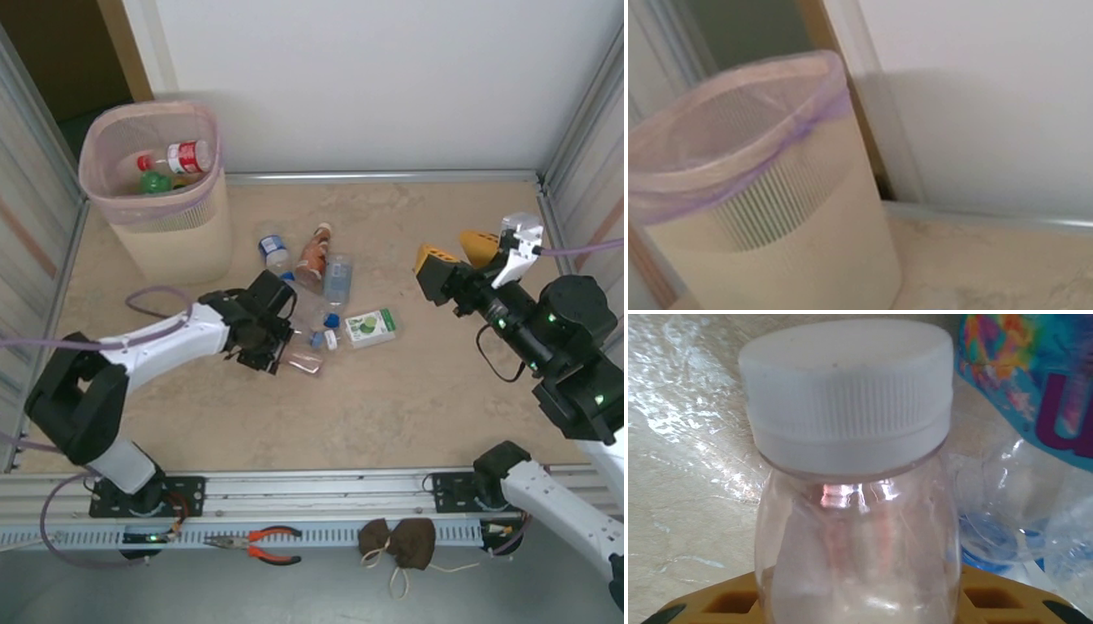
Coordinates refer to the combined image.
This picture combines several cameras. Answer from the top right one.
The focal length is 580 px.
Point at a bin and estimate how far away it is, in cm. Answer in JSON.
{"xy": [774, 256], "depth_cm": 56.9}
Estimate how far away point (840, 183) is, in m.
0.61
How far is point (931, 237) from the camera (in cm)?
81.6
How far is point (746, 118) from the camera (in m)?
0.78
